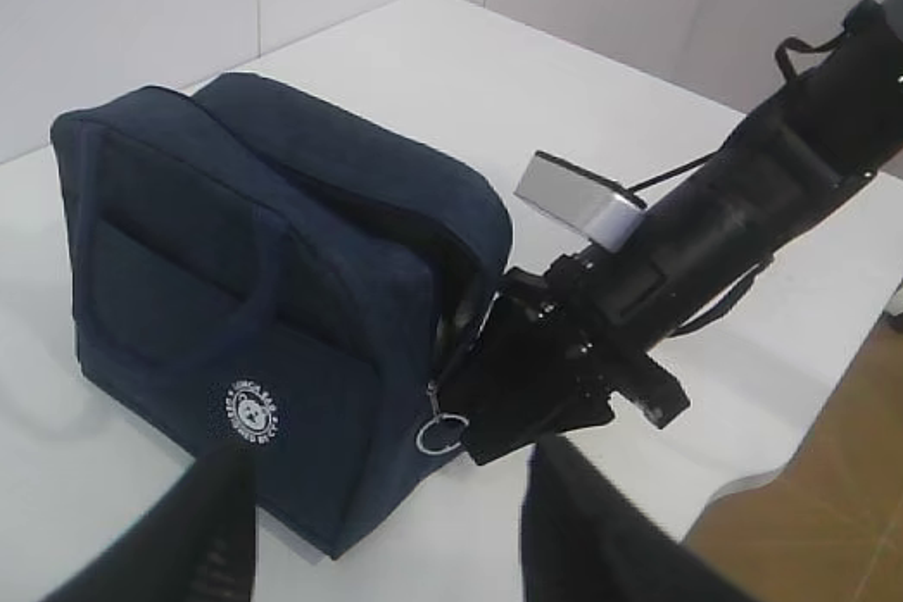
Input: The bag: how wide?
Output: 8.7 in
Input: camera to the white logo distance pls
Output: 17.1 in
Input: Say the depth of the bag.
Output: 14.7 in
